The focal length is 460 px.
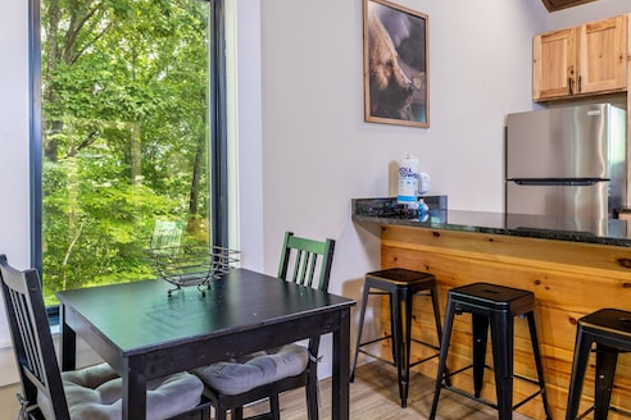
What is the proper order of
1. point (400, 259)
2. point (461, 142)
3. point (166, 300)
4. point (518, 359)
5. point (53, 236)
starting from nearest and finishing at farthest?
point (166, 300), point (53, 236), point (518, 359), point (400, 259), point (461, 142)

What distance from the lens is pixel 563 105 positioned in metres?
4.26

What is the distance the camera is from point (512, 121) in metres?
3.78

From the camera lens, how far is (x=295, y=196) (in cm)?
259

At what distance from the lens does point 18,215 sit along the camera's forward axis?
1.79 meters

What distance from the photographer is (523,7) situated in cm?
401

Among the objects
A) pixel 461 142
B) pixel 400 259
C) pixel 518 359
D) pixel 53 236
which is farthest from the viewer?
pixel 461 142

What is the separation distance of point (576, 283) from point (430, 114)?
161 centimetres

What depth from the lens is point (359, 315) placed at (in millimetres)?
2830

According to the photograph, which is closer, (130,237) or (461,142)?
(130,237)

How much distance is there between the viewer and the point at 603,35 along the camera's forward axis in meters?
3.63

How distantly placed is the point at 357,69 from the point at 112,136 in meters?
1.49

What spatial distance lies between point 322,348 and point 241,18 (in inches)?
74.4

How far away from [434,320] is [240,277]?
4.23 ft

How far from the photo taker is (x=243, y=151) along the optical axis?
2350 millimetres

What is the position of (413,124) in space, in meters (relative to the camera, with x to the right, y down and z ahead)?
(0.68, -0.59, 3.12)

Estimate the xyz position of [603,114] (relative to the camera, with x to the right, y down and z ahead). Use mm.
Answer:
(2131, -708, 3326)

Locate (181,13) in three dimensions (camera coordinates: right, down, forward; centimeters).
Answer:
(-66, -98, 226)

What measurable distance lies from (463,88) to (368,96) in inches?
42.2

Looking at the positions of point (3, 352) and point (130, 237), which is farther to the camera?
point (130, 237)

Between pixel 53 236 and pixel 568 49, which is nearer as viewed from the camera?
pixel 53 236

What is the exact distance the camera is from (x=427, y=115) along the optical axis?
10.5 ft

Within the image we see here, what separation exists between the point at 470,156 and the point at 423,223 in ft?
4.71
